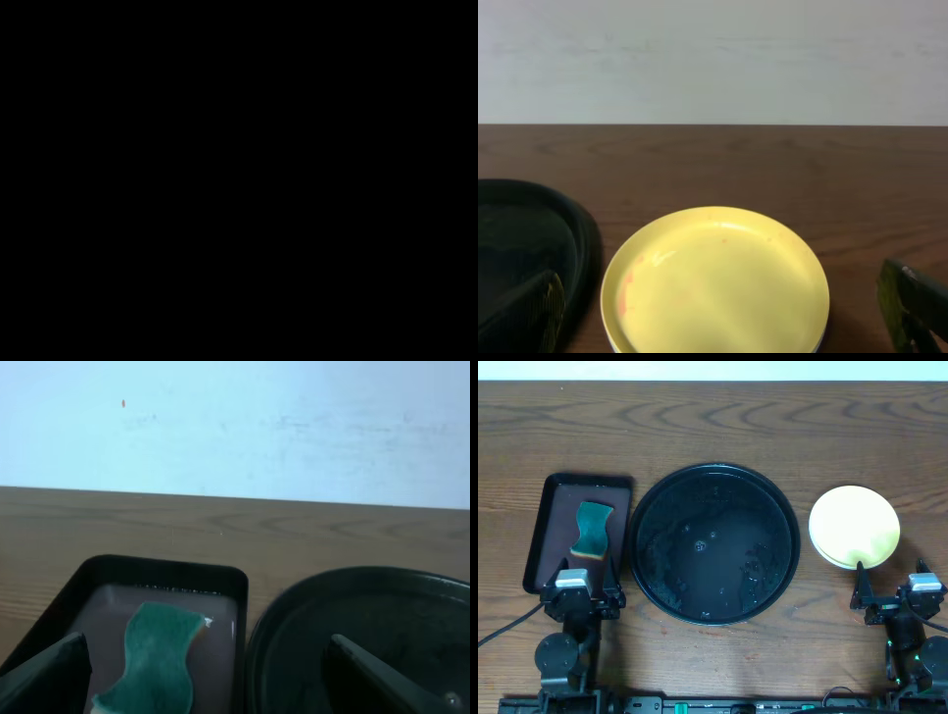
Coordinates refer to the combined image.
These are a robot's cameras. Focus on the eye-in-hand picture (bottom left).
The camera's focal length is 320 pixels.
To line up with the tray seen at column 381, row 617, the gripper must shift right.
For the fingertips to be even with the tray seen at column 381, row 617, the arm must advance 0.202 m.
